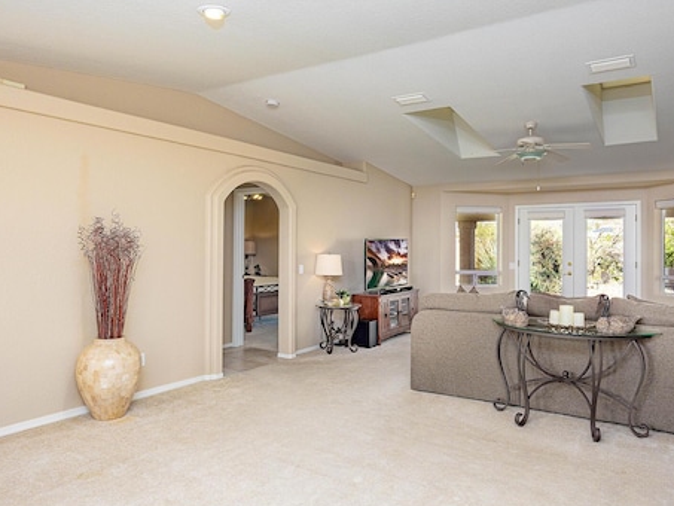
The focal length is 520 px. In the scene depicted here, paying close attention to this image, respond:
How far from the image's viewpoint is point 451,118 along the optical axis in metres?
6.84

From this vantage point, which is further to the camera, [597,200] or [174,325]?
[597,200]

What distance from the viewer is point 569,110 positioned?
517cm

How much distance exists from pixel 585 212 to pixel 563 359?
5.00 m

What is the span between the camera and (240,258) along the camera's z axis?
7.12 metres

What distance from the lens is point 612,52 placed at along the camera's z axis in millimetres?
3975

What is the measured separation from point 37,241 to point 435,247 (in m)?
6.31

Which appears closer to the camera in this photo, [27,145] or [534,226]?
[27,145]

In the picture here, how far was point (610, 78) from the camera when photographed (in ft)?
14.5

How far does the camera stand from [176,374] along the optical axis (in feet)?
16.9

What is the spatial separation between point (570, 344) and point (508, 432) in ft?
2.99

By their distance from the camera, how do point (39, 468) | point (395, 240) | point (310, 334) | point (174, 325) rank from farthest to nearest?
point (395, 240), point (310, 334), point (174, 325), point (39, 468)

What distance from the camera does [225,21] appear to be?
141 inches

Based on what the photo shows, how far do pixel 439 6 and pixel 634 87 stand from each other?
10.9ft

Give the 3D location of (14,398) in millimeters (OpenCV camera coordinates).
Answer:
(-2391, 1076, 3989)

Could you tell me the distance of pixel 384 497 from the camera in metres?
2.85

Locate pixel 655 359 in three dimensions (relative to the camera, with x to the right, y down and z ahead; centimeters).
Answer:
(239, 80, 378)

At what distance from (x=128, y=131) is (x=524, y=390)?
4.04m

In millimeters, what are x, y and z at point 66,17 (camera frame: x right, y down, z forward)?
(-1722, -1505, 3378)

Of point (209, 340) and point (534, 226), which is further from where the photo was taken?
point (534, 226)

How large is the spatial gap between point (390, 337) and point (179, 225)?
3.61 meters

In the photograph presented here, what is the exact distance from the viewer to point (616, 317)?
3782 mm

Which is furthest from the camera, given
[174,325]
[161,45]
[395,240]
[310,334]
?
[395,240]
